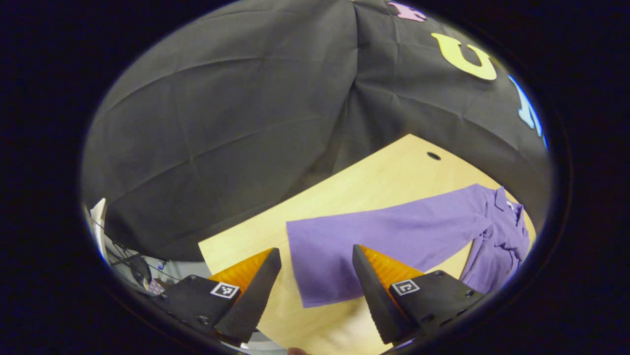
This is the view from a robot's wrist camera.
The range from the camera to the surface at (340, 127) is 0.984 m.
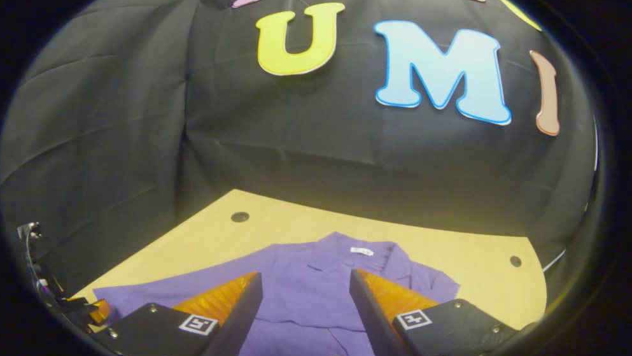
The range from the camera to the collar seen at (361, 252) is 0.431 m.
